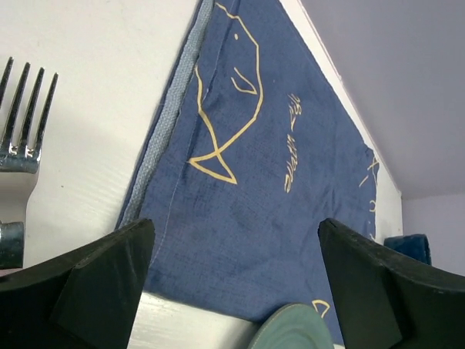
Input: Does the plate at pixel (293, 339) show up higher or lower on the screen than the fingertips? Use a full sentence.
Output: The plate at pixel (293, 339) is lower in the 2D image.
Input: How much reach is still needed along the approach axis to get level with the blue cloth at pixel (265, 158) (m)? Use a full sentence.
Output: To be level with the blue cloth at pixel (265, 158), the gripper must still advance 0.146 m.
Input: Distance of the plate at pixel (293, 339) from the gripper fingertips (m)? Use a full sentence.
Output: The separation between the fingertips and the plate measures 0.225 m.
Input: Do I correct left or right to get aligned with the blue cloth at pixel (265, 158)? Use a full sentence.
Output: Relative to the end effector, the blue cloth at pixel (265, 158) falls on the right.
